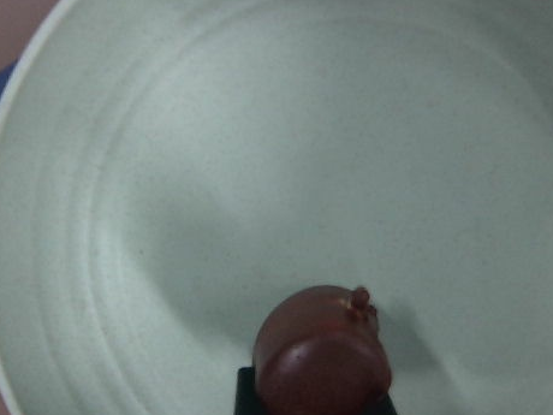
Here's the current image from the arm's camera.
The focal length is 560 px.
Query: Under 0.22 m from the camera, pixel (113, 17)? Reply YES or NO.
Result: YES
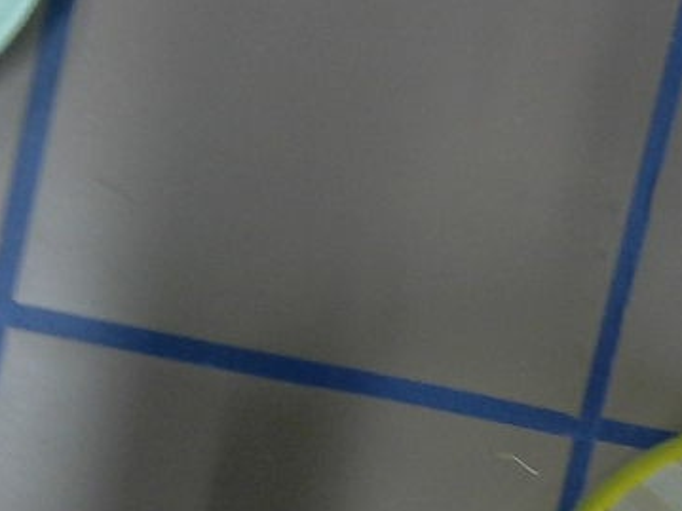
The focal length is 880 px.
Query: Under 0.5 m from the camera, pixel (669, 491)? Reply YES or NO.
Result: YES
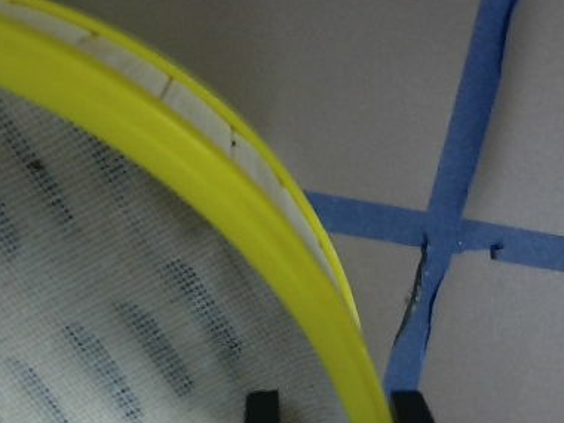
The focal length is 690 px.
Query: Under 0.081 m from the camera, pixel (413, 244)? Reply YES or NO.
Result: NO
